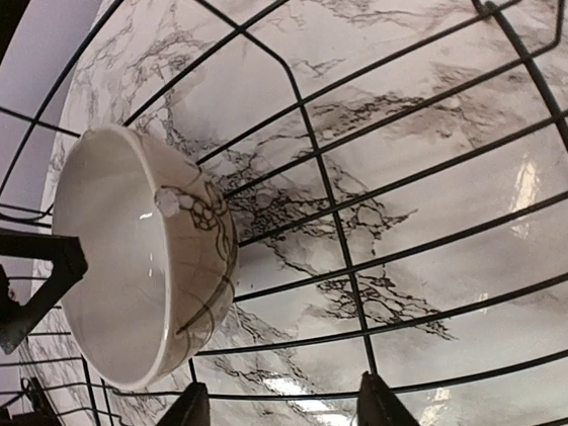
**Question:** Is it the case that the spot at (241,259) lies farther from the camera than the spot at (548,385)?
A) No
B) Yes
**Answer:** B

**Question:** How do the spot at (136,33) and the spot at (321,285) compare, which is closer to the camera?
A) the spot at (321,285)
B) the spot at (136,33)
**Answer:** A

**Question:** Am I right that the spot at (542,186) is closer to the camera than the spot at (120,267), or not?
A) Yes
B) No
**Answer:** A

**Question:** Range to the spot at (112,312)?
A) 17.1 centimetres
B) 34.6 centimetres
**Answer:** A

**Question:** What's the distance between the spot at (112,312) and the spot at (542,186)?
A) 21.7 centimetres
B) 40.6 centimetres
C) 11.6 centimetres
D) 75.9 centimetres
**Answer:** A

